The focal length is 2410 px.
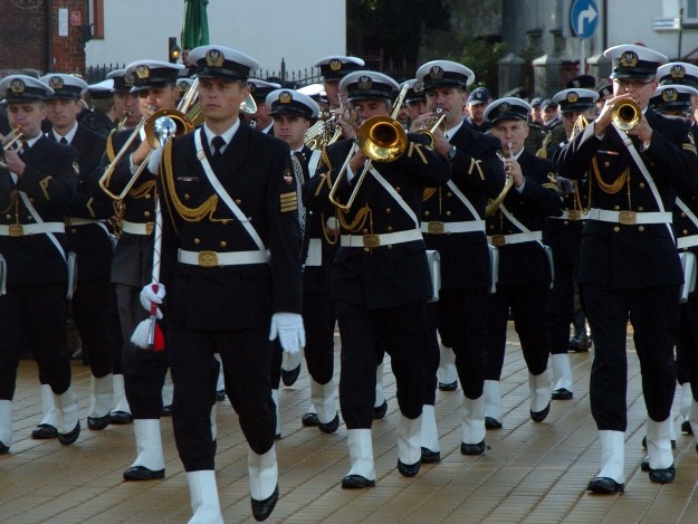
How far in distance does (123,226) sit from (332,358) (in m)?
2.03

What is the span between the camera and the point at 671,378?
40.6ft

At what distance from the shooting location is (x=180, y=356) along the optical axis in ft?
35.4

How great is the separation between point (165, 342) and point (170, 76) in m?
2.77

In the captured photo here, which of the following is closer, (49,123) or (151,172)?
(151,172)

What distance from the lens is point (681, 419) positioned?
1495 centimetres

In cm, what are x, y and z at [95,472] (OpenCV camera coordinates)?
(-139, 115, 1320)

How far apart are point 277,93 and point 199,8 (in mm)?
19981

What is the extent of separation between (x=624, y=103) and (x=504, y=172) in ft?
6.71

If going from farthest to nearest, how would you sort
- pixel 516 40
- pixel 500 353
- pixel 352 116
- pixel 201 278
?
pixel 516 40 > pixel 500 353 > pixel 352 116 > pixel 201 278

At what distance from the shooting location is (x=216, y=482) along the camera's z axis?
11.7 metres

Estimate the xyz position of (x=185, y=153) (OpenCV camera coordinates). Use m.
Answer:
(-0.74, -0.49, 10.85)

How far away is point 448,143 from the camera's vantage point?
497 inches

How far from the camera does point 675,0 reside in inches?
2357

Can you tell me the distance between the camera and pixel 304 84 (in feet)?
110

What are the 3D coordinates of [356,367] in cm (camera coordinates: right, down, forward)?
(4, 54, 1227)

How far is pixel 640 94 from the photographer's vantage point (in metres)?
12.2

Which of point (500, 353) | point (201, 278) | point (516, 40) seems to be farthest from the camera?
point (516, 40)

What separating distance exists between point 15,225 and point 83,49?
33.0m

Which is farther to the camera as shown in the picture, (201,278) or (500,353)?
(500,353)

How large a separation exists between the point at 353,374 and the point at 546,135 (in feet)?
33.1

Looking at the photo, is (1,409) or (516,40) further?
(516,40)

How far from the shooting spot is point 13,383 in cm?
1392
